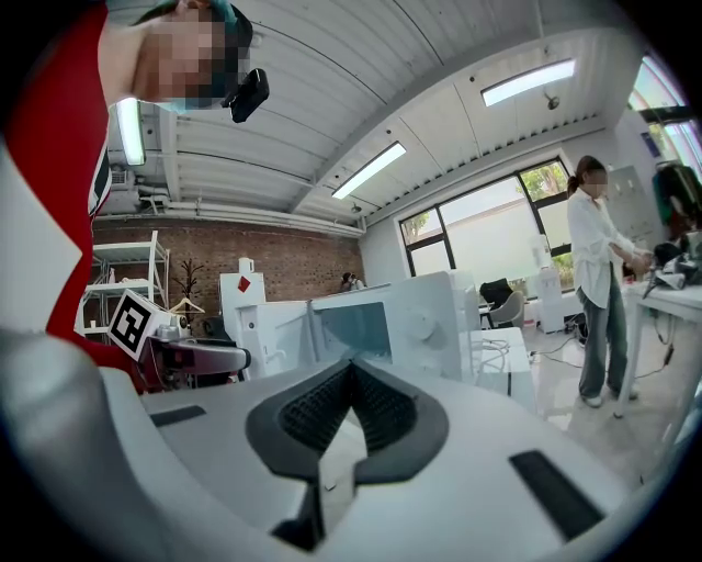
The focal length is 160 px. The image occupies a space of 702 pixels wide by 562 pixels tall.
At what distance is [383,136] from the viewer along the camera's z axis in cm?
169.6

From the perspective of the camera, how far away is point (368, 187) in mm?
2748

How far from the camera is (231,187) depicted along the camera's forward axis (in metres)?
1.965

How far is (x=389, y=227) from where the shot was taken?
11.812ft

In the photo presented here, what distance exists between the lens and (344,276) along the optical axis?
3.485 meters

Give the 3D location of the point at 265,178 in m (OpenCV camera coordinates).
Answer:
(-1.254, -1.461, 2.033)

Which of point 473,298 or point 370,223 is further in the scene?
point 370,223

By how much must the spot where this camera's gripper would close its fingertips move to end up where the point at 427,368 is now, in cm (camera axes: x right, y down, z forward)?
(12.2, 8.4, 11.9)

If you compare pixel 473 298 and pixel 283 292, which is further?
pixel 283 292

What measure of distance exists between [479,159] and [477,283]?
2190mm

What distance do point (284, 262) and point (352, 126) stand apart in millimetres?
2314

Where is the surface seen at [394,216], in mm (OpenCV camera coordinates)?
(919, -1381, 3488)

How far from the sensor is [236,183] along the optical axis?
1.937m

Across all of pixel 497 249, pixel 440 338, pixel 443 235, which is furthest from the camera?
pixel 443 235

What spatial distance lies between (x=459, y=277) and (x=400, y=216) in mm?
3601

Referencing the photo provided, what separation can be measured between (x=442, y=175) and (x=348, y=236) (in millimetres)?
2441

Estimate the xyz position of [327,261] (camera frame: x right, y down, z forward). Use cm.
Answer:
(-53.2, -36.8, 345.9)

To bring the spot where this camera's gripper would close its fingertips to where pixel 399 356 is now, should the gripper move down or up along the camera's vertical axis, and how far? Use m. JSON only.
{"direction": "down", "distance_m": 0.081}

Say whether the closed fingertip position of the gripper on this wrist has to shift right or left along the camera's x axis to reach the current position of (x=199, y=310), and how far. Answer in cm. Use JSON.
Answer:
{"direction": "left", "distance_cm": 176.8}

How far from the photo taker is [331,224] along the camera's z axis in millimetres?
3197

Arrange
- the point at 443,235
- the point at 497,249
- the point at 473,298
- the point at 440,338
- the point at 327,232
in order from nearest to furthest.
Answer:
1. the point at 440,338
2. the point at 473,298
3. the point at 497,249
4. the point at 443,235
5. the point at 327,232

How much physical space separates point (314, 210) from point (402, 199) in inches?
71.63

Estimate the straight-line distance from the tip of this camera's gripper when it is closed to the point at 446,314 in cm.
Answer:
16.9

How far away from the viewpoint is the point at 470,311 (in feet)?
0.915

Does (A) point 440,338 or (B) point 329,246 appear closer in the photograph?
(A) point 440,338

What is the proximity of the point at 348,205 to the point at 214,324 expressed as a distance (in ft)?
9.841

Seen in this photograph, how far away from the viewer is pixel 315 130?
4.859 feet
